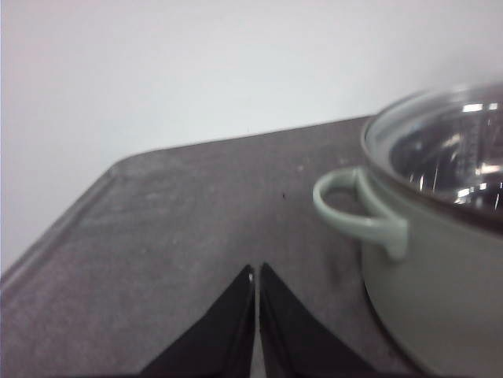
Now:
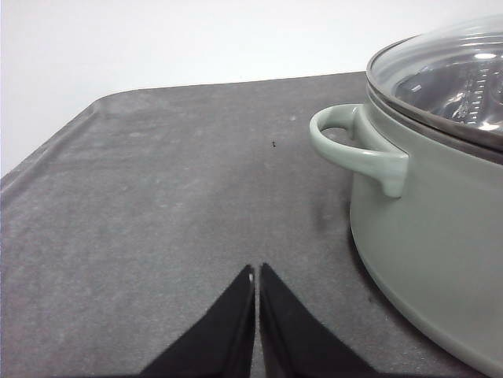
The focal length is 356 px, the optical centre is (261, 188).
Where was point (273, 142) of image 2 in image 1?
[283, 194]
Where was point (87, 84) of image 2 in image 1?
[105, 149]
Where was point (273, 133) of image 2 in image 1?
[282, 185]
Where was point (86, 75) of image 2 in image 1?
[104, 141]
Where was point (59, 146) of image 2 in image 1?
[80, 212]
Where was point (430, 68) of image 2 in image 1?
[421, 126]
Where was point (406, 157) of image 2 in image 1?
[405, 223]
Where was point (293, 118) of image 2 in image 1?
[301, 168]
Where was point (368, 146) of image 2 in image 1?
[369, 212]
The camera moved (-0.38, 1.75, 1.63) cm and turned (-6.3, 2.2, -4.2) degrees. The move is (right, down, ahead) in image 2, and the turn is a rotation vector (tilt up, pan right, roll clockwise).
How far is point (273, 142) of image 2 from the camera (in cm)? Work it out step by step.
In image 1: (283, 194)
Lens distortion: small
Corrected for the turn = (283, 194) rotated by (6.3, -2.2, 4.2) degrees = (270, 156)
Disparity in y = 156 − 142 = 14 px
Pixels from centre = 156 − 188 = -32 px
Depth = (focal length × move down − pixels from centre × move ahead) / disparity = (356 × 1.75 − (-32) × 1.63) / 14 = (623 − (-52.16)) / 14 = 675.16 / 14 = 48.2 cm
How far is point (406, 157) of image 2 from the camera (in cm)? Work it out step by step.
In image 1: (405, 223)
Lens distortion: small
Corrected for the turn = (405, 223) rotated by (6.3, -2.2, 4.2) degrees = (387, 193)
Disparity in y = 193 − 157 = 36 px
Pixels from centre = 193 − 188 = 5 px
Depth = (focal length × move down − pixels from centre × move ahead) / disparity = (356 × 1.75 − 5 × 1.63) / 36 = (623 − 8.15) / 36 = 614.85 / 36 = 17.1 cm
